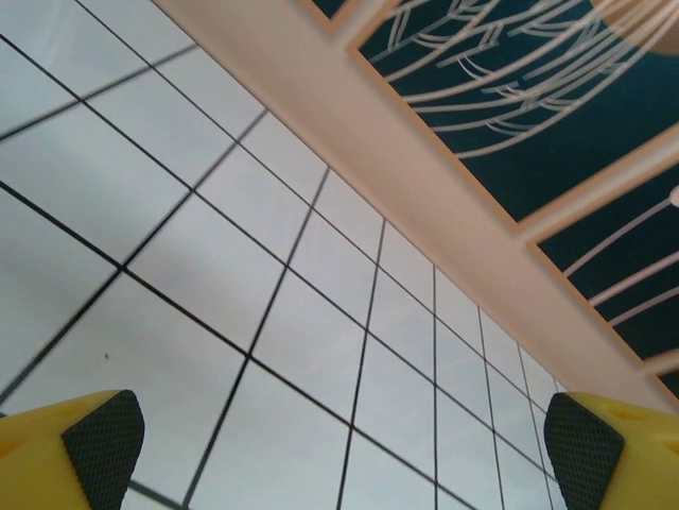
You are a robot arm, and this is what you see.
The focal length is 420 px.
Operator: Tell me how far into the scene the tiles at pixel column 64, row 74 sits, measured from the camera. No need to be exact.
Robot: Its depth is about 31 cm.
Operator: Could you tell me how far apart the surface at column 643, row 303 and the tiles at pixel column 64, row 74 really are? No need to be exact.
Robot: ~75 cm
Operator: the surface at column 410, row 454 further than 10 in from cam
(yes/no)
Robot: Yes.
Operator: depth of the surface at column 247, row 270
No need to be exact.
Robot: Close to 33 cm.
